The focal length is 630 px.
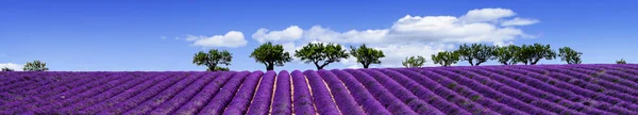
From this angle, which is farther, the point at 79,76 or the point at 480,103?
the point at 79,76

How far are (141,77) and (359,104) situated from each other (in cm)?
1754

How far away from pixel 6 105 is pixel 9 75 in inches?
536

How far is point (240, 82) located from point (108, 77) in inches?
300

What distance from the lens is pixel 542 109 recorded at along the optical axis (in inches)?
815

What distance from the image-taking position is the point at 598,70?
30250 millimetres

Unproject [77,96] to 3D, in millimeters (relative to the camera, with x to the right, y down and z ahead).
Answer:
(-10003, 1605, 26109)

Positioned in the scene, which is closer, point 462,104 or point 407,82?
point 462,104

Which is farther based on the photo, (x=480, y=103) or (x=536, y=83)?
(x=536, y=83)

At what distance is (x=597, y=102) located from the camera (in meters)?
21.7

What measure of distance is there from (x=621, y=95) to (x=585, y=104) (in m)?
2.38

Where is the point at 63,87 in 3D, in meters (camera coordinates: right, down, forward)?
(-12.06, 1.43, 29.77)

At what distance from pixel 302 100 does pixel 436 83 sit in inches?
303

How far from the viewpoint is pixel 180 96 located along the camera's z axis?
25.9 meters

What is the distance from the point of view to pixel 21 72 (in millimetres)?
37344

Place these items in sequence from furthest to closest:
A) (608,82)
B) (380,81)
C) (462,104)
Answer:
1. (380,81)
2. (608,82)
3. (462,104)

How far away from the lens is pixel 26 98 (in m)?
26.2

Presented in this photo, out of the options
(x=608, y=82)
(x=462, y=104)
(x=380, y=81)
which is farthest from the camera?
(x=380, y=81)

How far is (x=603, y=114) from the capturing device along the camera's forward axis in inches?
755

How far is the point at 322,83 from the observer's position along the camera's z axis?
3175cm

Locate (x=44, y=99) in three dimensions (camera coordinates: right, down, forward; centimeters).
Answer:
(-1124, 172, 2581)

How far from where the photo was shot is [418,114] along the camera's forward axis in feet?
65.5

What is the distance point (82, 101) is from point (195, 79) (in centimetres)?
1173
